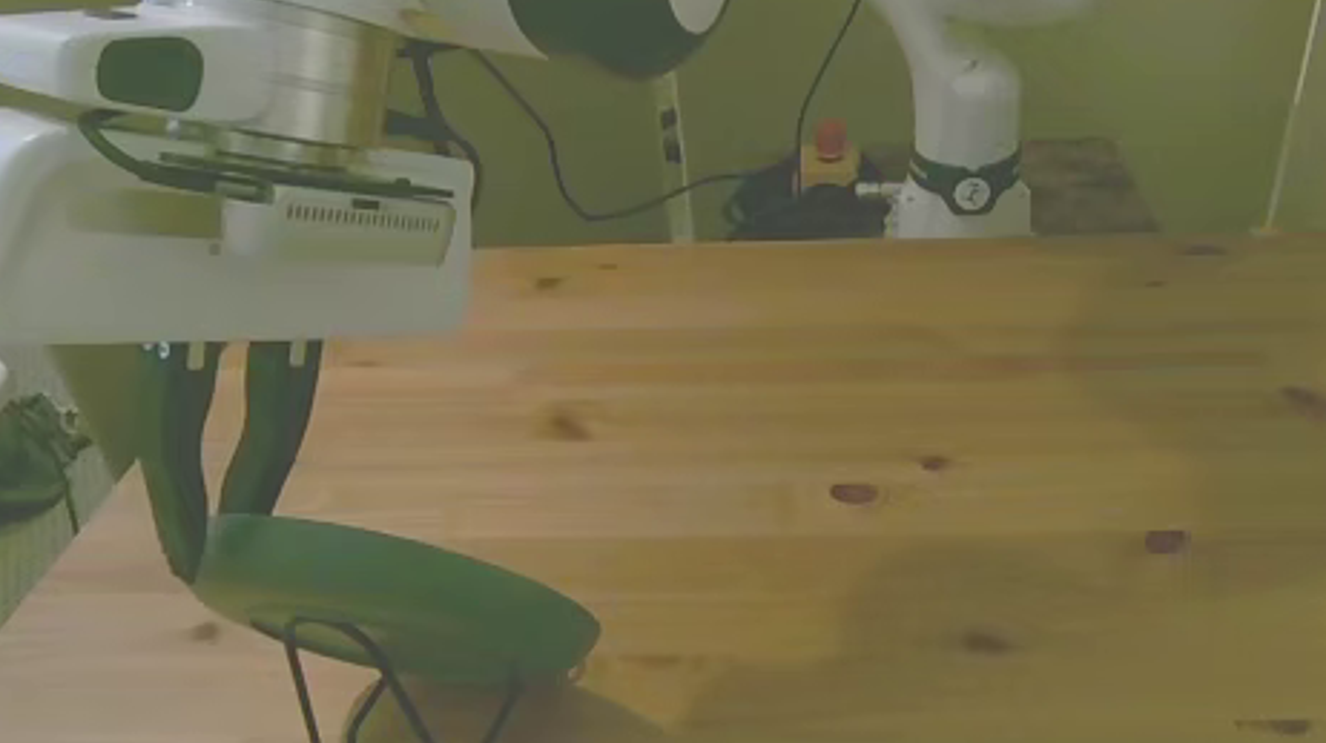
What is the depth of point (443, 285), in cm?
49.2
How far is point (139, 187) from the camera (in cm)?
38.0
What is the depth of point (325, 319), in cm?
44.9
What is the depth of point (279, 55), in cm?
38.4
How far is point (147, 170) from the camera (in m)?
0.378
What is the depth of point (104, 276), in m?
0.375
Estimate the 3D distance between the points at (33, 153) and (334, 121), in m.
0.093
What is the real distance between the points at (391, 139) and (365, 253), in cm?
5.2
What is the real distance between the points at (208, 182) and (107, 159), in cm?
3.7
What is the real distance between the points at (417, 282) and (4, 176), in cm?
16.3
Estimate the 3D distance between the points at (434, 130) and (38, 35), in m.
0.161
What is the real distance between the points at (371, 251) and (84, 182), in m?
0.111
